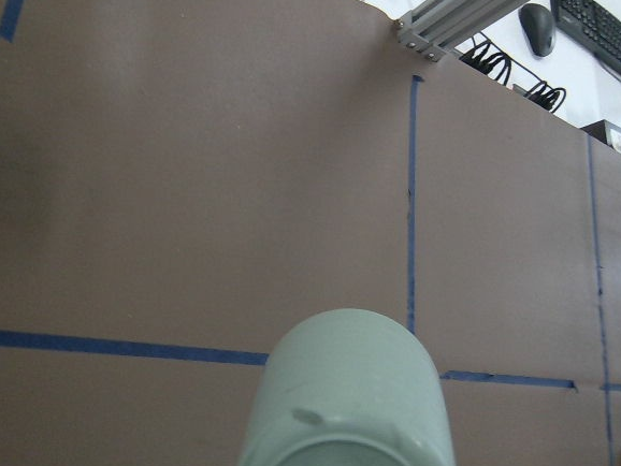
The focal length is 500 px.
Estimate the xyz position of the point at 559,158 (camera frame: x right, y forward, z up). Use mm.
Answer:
(357, 719, 107)

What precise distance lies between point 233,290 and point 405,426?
29.5 centimetres

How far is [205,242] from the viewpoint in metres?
0.405

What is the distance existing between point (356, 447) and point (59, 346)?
0.910 feet

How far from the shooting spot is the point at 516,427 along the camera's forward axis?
0.552 metres

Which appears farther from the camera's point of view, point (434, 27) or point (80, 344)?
point (434, 27)

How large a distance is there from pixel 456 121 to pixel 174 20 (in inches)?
13.66

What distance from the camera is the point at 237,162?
43.7 cm

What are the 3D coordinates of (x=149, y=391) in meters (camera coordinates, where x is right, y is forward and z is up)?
(-0.115, 0.358, -0.114)

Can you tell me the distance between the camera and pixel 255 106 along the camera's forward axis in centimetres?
45.9

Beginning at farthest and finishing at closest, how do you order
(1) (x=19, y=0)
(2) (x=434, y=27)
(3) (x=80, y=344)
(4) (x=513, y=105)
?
(4) (x=513, y=105)
(2) (x=434, y=27)
(1) (x=19, y=0)
(3) (x=80, y=344)

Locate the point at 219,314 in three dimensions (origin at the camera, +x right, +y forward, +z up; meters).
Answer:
(-0.072, 0.398, -0.065)

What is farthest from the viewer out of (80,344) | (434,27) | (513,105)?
(513,105)

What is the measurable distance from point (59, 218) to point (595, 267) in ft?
2.251

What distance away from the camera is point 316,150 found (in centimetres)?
48.6

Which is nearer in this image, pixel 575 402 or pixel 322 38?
pixel 322 38

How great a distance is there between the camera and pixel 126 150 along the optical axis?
38.7 centimetres

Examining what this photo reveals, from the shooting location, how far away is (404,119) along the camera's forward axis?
562mm

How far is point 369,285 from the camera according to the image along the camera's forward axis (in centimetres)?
48.5

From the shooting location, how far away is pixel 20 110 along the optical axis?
0.353 m

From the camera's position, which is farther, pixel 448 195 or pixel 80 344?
pixel 448 195

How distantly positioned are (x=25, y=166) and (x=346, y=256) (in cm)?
27.6

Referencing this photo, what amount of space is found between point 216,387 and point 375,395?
275mm
